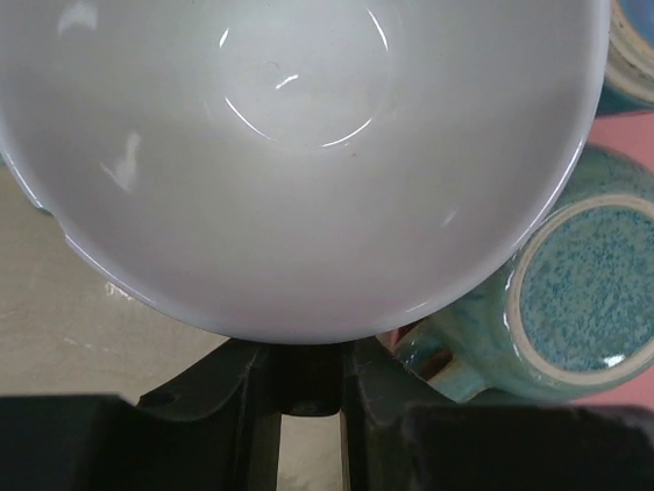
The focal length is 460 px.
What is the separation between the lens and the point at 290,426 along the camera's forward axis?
25.3cm

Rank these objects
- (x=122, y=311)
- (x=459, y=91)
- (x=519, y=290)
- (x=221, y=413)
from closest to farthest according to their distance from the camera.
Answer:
(x=221, y=413), (x=459, y=91), (x=519, y=290), (x=122, y=311)

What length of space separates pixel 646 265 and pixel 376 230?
109 mm

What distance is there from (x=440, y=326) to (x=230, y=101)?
0.379 feet

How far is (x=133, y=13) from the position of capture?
113mm

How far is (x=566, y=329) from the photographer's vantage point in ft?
0.522

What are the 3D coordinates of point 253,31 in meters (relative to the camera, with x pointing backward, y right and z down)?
(-0.137, -0.023, -0.065)

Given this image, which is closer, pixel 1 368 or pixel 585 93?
pixel 585 93

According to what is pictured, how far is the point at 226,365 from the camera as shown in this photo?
0.091m

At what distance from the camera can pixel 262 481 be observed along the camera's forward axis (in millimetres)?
102

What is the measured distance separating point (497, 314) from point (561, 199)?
0.145ft

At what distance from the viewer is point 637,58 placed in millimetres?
113

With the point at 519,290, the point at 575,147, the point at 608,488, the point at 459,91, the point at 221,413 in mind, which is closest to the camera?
the point at 608,488

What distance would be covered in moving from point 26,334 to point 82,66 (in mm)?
178

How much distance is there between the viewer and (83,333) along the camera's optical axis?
232mm

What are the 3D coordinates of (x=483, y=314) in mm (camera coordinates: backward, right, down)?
(-158, 55, 24)

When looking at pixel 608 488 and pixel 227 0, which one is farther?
pixel 227 0

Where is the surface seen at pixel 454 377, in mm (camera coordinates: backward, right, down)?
(-180, 51, 52)

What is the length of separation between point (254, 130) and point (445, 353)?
0.117 meters

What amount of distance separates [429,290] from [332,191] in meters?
0.051

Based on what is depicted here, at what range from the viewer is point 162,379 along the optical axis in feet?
0.791

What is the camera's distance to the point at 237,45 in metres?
0.137

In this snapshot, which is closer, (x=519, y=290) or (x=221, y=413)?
(x=221, y=413)
